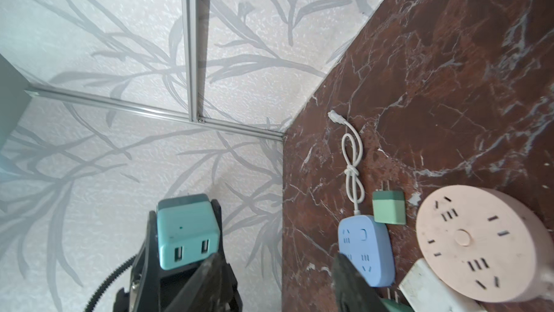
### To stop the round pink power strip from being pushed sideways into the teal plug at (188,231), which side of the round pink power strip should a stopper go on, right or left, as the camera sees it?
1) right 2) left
2

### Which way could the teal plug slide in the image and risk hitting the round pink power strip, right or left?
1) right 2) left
1

